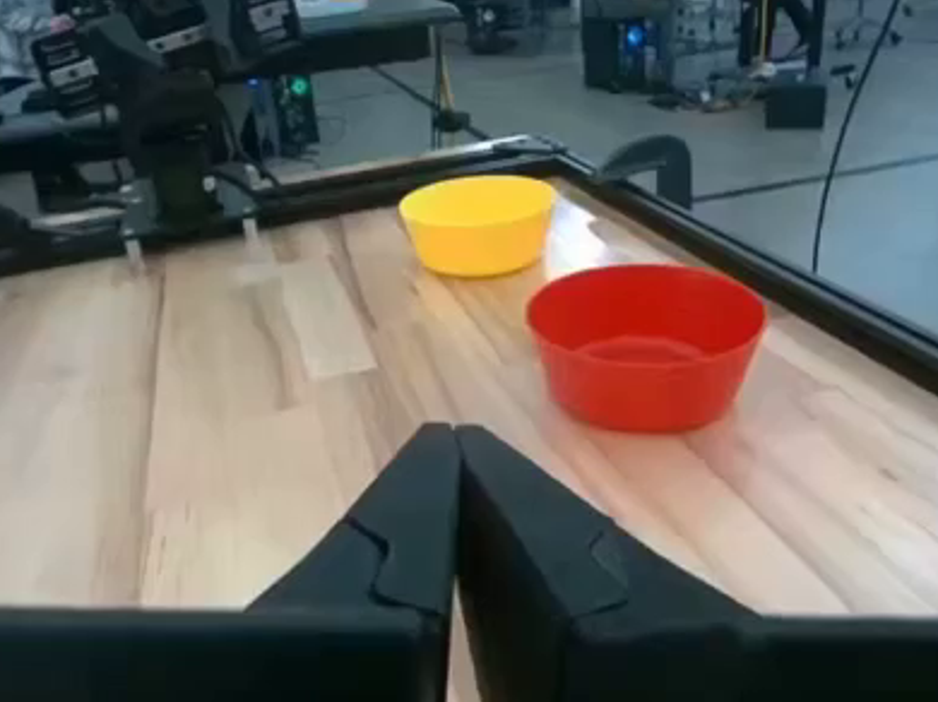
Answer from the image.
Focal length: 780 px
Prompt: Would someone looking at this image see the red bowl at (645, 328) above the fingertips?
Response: Yes.

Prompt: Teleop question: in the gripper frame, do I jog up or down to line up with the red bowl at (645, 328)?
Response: Down.

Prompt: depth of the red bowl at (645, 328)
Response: 17.6 in.

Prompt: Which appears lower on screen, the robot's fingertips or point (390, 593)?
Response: Point (390, 593).

